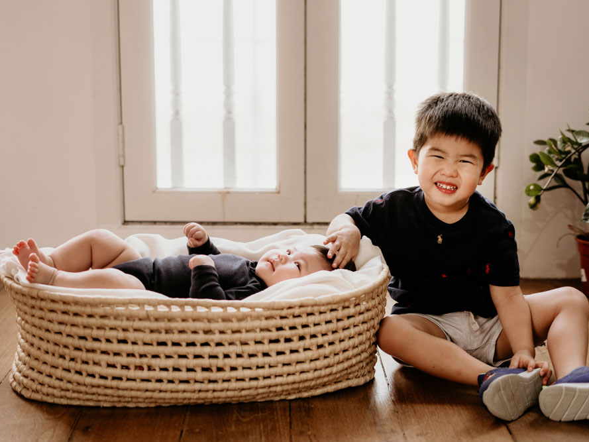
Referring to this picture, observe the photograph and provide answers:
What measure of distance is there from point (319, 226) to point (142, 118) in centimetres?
69

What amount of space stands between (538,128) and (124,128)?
53.4 inches

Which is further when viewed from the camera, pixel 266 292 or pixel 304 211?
pixel 304 211

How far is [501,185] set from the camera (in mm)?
2141

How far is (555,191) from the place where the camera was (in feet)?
7.00

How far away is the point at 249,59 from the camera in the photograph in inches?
85.0

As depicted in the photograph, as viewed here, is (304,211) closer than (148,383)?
No

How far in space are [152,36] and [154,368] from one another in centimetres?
128

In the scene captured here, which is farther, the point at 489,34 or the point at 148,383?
the point at 489,34

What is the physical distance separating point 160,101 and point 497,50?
112 centimetres

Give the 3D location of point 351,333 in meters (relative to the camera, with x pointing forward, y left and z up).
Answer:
(1.27, -0.11, -0.22)

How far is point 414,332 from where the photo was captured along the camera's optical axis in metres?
1.33

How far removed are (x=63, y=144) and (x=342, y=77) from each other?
949mm

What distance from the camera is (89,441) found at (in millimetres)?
1112

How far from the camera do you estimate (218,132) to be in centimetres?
220

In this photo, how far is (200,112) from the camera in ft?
7.18

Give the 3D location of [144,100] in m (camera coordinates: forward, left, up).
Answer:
(2.13, 0.49, 0.40)

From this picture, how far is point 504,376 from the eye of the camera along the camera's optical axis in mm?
1165

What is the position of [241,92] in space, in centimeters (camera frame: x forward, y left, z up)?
(218, 18, 43)

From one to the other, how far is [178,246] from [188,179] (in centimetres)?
65

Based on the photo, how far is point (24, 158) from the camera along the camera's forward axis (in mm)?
2145
